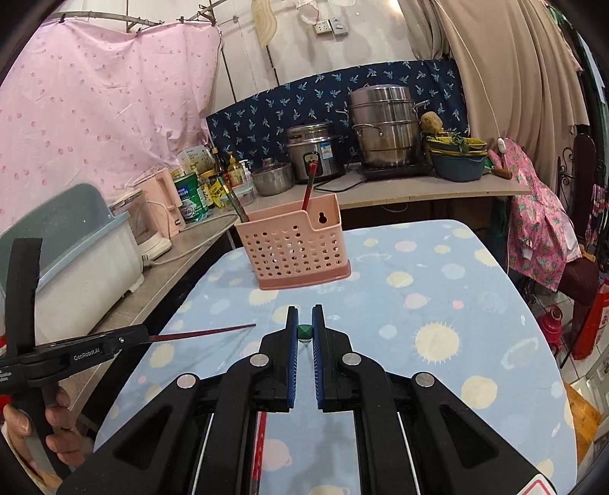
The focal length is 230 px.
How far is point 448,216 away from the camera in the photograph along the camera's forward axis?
0.754 meters

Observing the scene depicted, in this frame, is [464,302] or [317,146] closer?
[464,302]

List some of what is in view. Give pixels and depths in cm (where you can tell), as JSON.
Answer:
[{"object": "basket", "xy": [295, 248], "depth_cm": 41.2}, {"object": "green chopstick", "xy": [304, 332]}, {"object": "rice cooker", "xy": [314, 150], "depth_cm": 90.8}, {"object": "blue cloth", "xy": [438, 305], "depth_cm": 30.9}]

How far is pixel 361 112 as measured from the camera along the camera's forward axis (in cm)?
73.8

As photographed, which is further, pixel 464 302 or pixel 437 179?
pixel 437 179

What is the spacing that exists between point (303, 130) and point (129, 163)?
734 millimetres

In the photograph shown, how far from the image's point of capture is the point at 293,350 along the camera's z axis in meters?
0.084

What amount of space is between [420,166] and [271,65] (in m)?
1.012

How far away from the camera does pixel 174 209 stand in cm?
76.2

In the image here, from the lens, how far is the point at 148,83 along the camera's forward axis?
71.5 centimetres

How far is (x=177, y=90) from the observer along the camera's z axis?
849mm

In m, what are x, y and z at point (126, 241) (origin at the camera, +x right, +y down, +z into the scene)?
(-0.416, -0.033, 0.431)

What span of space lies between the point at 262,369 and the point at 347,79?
1.272 metres

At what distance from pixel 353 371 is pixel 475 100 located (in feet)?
4.181

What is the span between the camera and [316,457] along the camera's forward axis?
177mm

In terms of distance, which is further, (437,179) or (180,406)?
(437,179)

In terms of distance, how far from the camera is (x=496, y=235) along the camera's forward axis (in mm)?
740

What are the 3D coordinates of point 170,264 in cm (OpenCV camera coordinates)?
(-35.8, 2.2, 54.9)
